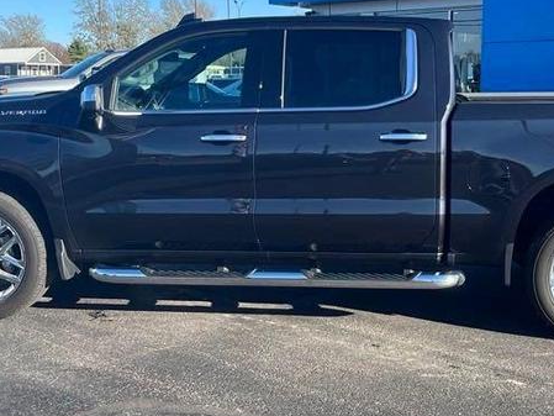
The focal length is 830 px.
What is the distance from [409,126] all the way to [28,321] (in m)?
2.88

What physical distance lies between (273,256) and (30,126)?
1807mm

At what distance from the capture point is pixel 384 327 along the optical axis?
5.48 m

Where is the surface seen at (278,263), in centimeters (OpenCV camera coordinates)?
(1, 36, 543)

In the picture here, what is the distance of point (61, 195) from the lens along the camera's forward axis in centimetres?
551

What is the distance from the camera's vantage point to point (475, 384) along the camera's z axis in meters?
4.47

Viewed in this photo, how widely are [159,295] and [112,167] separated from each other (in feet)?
4.35

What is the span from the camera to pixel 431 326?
5.49 m

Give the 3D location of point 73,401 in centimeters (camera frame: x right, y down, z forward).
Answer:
(-104, 100, 440)

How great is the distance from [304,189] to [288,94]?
24.7 inches

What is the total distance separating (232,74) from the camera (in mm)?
5425

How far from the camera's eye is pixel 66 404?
14.3 ft

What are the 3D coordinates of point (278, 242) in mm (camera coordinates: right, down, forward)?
(11, 219, 5336)

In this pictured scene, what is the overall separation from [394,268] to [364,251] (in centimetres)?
24

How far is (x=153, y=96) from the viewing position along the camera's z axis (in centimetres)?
548

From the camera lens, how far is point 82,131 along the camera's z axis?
5.47 meters

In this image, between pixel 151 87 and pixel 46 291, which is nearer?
pixel 151 87

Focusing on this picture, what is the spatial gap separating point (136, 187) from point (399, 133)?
1.71 metres

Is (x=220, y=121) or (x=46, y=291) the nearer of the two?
(x=220, y=121)

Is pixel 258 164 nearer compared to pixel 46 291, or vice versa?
pixel 258 164

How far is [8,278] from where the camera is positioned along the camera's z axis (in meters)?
5.73
